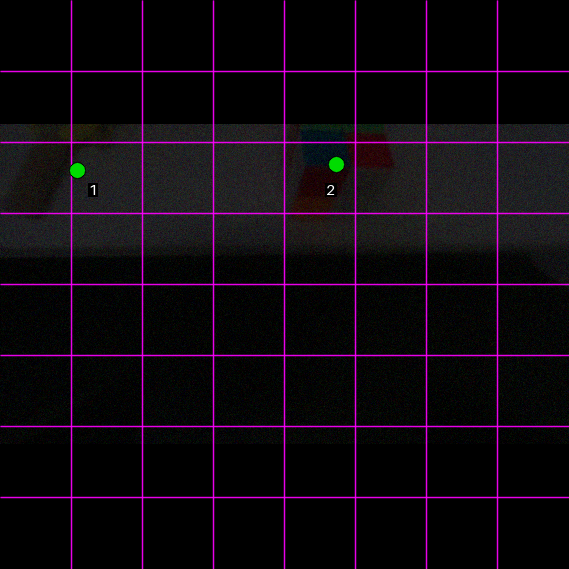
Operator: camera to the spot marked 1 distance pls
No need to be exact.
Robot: 18 cm
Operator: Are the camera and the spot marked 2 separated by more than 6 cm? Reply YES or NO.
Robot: YES
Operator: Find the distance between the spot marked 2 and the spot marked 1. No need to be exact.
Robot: 16 cm
